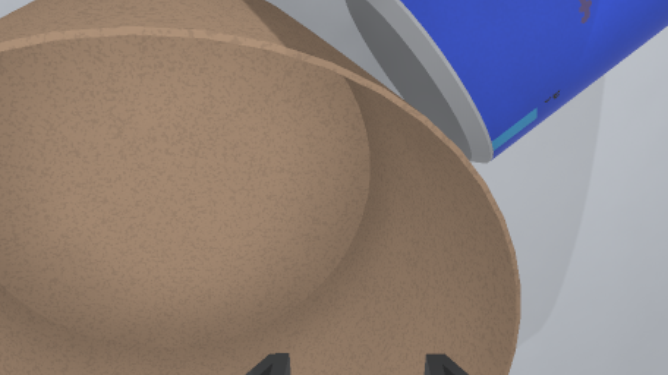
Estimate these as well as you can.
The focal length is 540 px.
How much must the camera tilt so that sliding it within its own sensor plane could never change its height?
29°.
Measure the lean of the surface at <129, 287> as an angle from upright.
90°.
